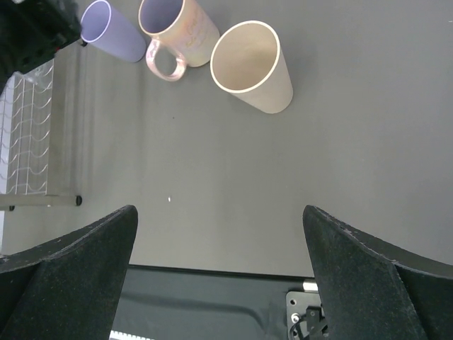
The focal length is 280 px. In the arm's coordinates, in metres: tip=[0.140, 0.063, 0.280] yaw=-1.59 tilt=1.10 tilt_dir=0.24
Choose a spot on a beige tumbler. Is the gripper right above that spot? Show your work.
Beige tumbler: at (251, 65)
Spot straight below the gripper: (307, 215)
Offset right in the image: about -0.057 m
Offset up in the image: about 0.211 m
Image right, in the arm's axes = (cos(yaw), sin(yaw)) = (cos(-1.59), sin(-1.59)) = (-0.019, -1.000)
Image up, in the arm's axes = (-sin(yaw), cos(yaw)) = (1.000, -0.019)
Move = offset right * image right + offset up * image up = -0.057 * (-0.019, -1.000) + 0.211 * (1.000, -0.019) = (0.212, 0.053) m
Target = tip + move = (0.140, 0.063) + (0.212, 0.053) = (0.352, 0.116) m
Distance to move = sqrt(0.212^2 + 0.053^2) = 0.219 m
Lined up (within 0.02 m)? 0.219 >= 0.02, so no
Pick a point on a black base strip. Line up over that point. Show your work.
Black base strip: at (212, 297)
Spot straight below the gripper: (307, 215)
Offset right in the image: about -0.154 m
Offset up in the image: about -0.129 m
Image right, in the arm's axes = (cos(yaw), sin(yaw)) = (cos(-1.59), sin(-1.59)) = (-0.019, -1.000)
Image up, in the arm's axes = (-sin(yaw), cos(yaw)) = (1.000, -0.019)
Move = offset right * image right + offset up * image up = -0.154 * (-0.019, -1.000) + (-0.129) * (1.000, -0.019) = (-0.126, 0.156) m
Target = tip + move = (0.140, 0.063) + (-0.126, 0.156) = (0.014, 0.219) m
Distance to move = sqrt((-0.126)^2 + 0.156^2) = 0.201 m
Lined up before moving (within 0.02 m)? 0.201 >= 0.02, so no
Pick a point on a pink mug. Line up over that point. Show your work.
Pink mug: at (177, 31)
Spot straight below the gripper: (307, 215)
Offset right in the image: about -0.155 m
Offset up in the image: about 0.266 m
Image right, in the arm's axes = (cos(yaw), sin(yaw)) = (cos(-1.59), sin(-1.59)) = (-0.019, -1.000)
Image up, in the arm's axes = (-sin(yaw), cos(yaw)) = (1.000, -0.019)
Move = offset right * image right + offset up * image up = -0.155 * (-0.019, -1.000) + 0.266 * (1.000, -0.019) = (0.269, 0.150) m
Target = tip + move = (0.140, 0.063) + (0.269, 0.150) = (0.409, 0.213) m
Distance to move = sqrt(0.269^2 + 0.150^2) = 0.308 m
Lined up before moving (within 0.02 m)? 0.308 >= 0.02, so no
